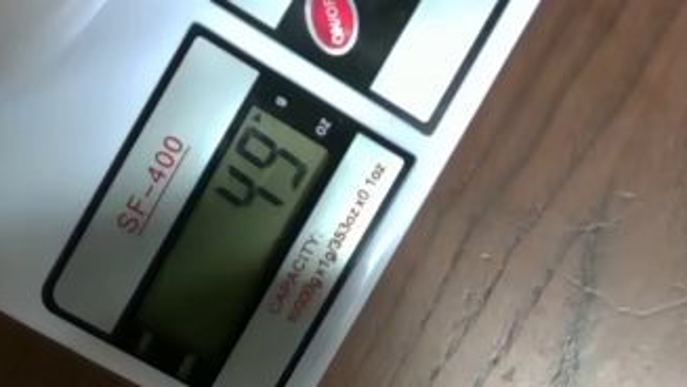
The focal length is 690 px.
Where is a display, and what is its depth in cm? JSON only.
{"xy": [213, 278], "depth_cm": 14.8}
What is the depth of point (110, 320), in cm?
14.7
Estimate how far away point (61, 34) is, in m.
0.133
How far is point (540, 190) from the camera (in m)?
0.167
